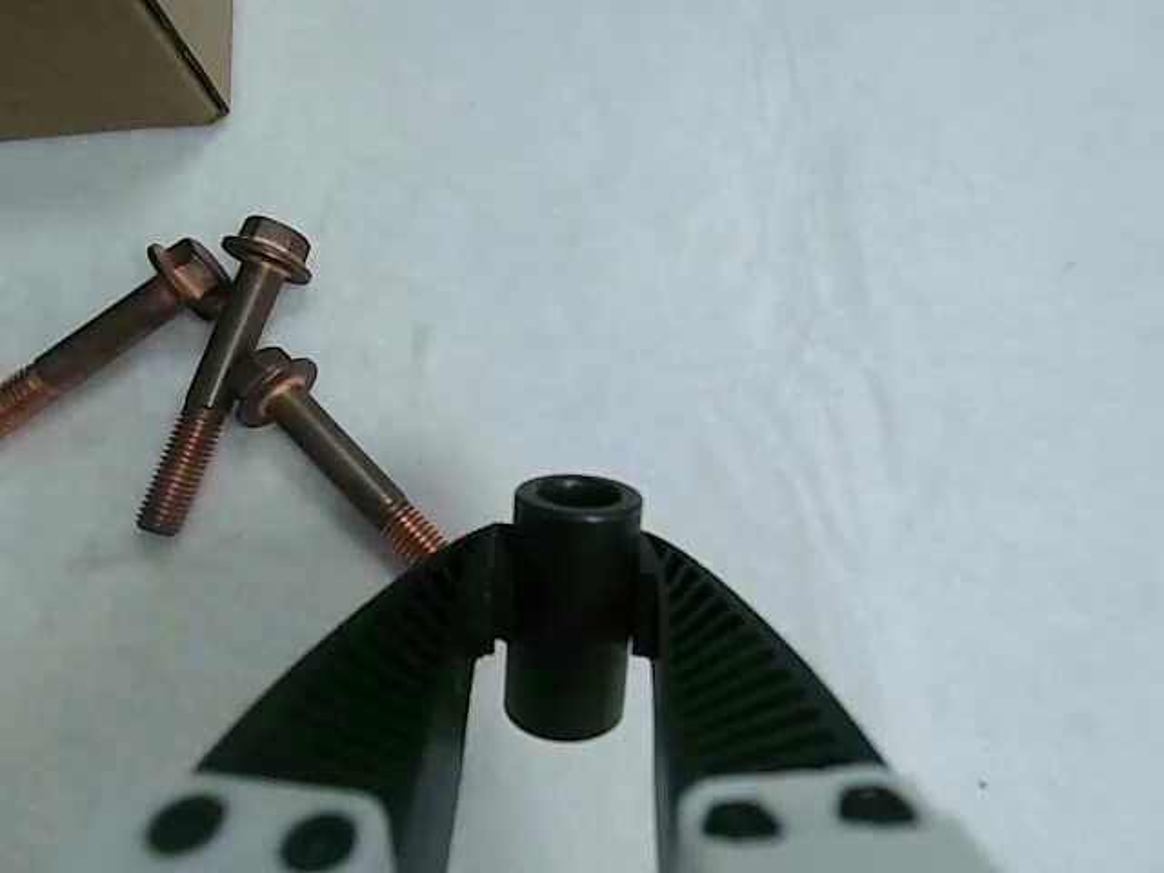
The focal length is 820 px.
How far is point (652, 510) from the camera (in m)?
0.187
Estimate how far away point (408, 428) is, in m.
0.192
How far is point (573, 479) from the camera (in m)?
0.142
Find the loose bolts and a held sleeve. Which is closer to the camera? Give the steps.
Loose bolts: at (217, 381), depth ~ 18.4 cm
Held sleeve: at (577, 619), depth ~ 12.6 cm
Comparison: 12.6 < 18.4
Answer: held sleeve
